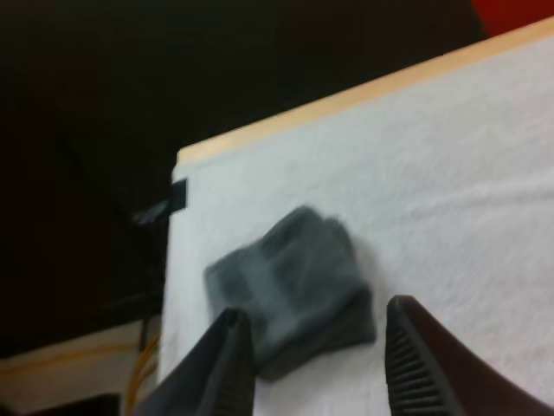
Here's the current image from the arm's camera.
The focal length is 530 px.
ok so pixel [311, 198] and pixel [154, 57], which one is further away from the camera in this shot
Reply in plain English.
Pixel [154, 57] is further away.

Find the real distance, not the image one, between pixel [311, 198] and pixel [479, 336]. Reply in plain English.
Close to 28.6 centimetres.

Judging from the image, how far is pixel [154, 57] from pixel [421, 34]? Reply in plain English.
Close to 55.6 centimetres.

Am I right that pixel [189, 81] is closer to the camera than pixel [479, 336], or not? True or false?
false

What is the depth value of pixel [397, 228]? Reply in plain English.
Roughly 57.0 centimetres.

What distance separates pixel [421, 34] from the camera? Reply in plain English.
Pixel [421, 34] sits about 109.0 centimetres away.

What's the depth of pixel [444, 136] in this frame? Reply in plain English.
Depth: 64.9 centimetres.

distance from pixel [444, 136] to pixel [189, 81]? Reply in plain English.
About 68.3 centimetres apart.

